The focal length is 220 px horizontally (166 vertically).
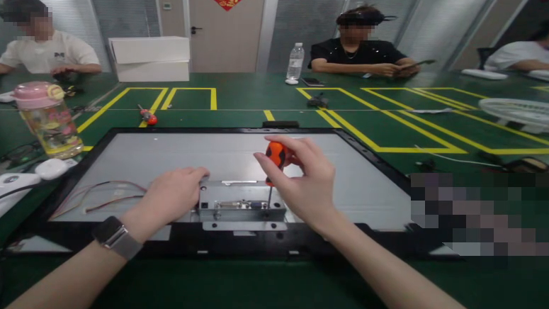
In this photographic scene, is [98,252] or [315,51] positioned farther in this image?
[315,51]

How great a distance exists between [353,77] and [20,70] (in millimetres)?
2156

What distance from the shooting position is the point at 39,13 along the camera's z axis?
2.250ft

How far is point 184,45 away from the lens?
822mm

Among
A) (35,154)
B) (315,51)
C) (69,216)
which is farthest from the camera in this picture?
(315,51)

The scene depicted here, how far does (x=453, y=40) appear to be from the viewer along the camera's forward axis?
3.915 m

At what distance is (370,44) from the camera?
153.0cm

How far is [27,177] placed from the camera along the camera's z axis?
316mm

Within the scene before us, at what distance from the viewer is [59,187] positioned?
0.323 m

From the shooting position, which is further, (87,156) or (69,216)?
(87,156)

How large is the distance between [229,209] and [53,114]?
0.412 meters

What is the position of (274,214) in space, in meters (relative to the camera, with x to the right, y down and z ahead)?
(-0.006, 0.111, 0.380)

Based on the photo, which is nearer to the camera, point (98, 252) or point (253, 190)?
point (98, 252)

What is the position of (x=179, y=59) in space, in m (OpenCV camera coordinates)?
(-0.414, -0.565, 0.831)

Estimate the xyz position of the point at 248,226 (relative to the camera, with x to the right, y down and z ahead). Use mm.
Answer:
(-42, 126, 352)

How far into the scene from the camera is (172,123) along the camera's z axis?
0.569m

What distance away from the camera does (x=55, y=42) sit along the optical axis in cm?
89.0

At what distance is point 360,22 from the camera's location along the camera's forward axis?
1.377 meters

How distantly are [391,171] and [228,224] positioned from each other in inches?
13.75

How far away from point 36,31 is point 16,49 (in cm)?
28.4

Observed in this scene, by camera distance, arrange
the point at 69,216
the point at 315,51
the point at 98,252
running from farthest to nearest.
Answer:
the point at 315,51 > the point at 69,216 > the point at 98,252

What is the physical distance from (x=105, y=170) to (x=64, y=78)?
1014mm

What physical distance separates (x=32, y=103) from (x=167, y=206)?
34.6 centimetres
